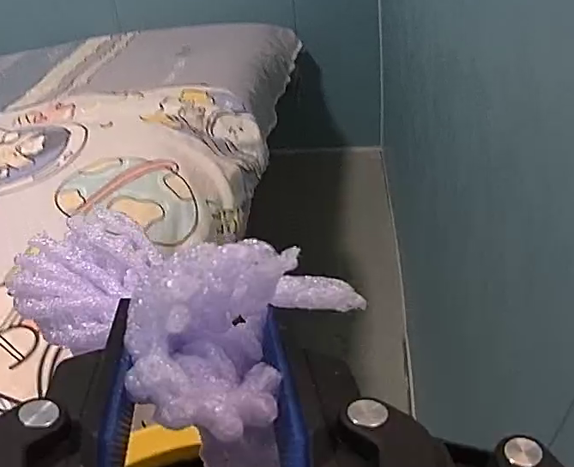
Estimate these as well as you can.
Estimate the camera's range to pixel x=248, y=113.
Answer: The depth of pixel x=248, y=113 is 0.960 metres.
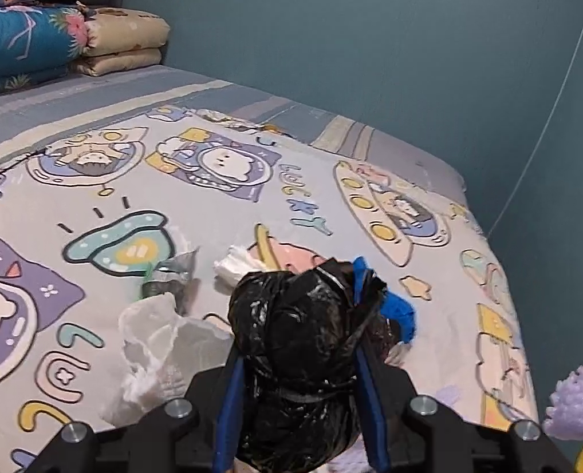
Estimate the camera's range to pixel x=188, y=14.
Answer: The depth of pixel x=188, y=14 is 1.679 metres.
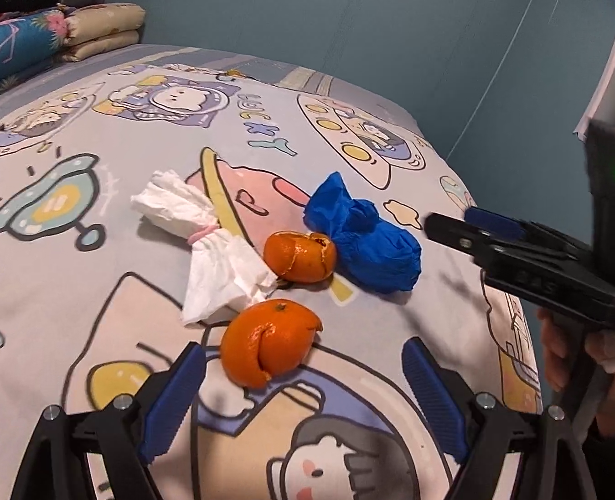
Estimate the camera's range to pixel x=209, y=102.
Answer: The depth of pixel x=209, y=102 is 0.447 metres.
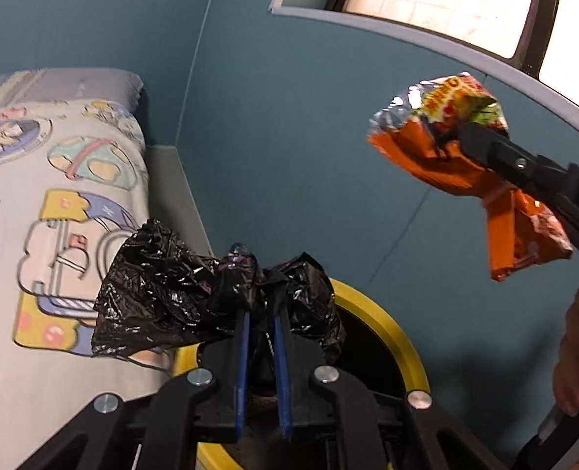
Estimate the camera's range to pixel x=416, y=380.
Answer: The depth of pixel x=416, y=380 is 0.291 metres.
